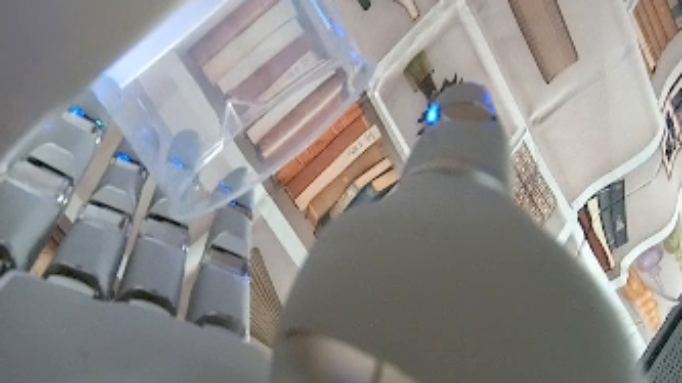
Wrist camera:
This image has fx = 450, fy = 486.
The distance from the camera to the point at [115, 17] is 0.063 meters.
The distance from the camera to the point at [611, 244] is 0.826 meters.
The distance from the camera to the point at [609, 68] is 0.748 meters.
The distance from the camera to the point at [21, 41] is 0.067 meters.
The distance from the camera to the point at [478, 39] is 0.637 meters.
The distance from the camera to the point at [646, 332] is 0.875 meters.
